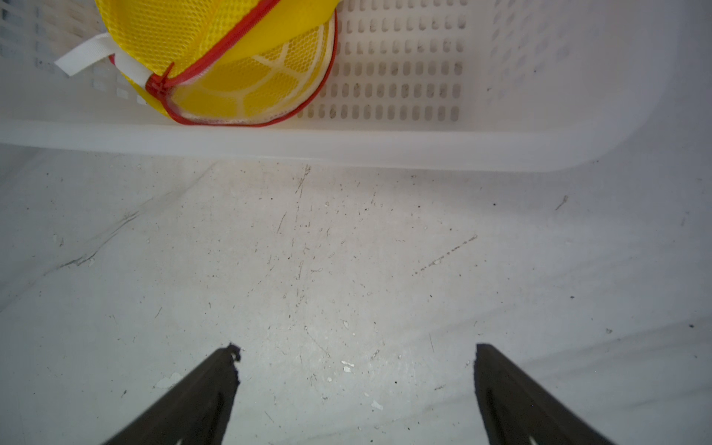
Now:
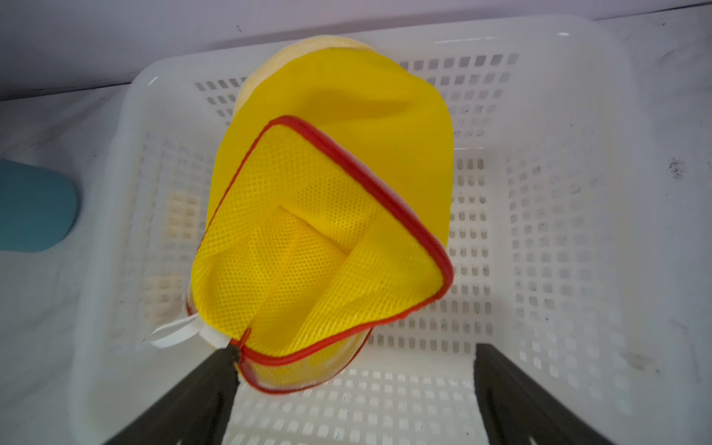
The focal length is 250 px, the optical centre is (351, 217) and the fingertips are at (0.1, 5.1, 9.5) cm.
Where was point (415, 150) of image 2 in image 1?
out of view
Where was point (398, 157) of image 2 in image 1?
out of view
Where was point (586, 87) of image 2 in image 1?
out of view
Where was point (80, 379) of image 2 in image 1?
out of view
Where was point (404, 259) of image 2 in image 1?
out of view
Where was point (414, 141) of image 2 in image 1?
out of view
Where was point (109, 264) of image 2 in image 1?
out of view
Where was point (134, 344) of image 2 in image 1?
[36, 62]
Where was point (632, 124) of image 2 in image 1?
out of view
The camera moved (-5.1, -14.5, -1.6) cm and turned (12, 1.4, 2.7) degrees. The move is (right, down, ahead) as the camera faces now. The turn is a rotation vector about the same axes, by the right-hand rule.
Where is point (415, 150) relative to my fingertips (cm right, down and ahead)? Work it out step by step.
Match in image 1: out of view, so can't triangulate
Depth ≈ 12.6 cm
Right of the camera ≈ 3.2 cm
Down from the camera ≈ -3.1 cm
Offset = (right, down, depth) - fingertips = (3.2, -3.1, 12.6) - (0.1, 5.1, 9.5) = (3.1, -8.2, 3.1) cm
Would the fingertips close on that exact spot? no
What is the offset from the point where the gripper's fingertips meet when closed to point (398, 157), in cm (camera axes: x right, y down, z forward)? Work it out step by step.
Match in image 1: out of view, so can't triangulate
Depth ≈ 12.5 cm
Right of the camera ≈ 2.4 cm
Down from the camera ≈ -2.8 cm
Offset = (right, down, depth) - fingertips = (2.4, -2.8, 12.5) - (0.1, 5.1, 9.5) = (2.3, -7.9, 3.0) cm
Would the fingertips close on that exact spot? no
